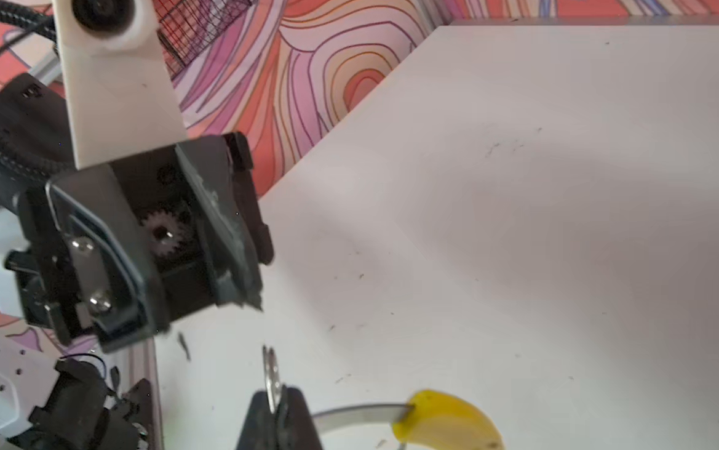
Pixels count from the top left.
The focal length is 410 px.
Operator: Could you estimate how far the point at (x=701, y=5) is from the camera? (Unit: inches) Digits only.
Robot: 19.9
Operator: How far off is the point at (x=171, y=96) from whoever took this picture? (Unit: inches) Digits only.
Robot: 6.4
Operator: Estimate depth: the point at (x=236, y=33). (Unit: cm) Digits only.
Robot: 64.2
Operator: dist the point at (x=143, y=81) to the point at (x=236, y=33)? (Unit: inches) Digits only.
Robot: 22.0
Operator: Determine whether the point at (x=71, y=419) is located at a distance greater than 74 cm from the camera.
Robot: No.
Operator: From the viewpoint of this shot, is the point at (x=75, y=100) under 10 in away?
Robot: Yes.
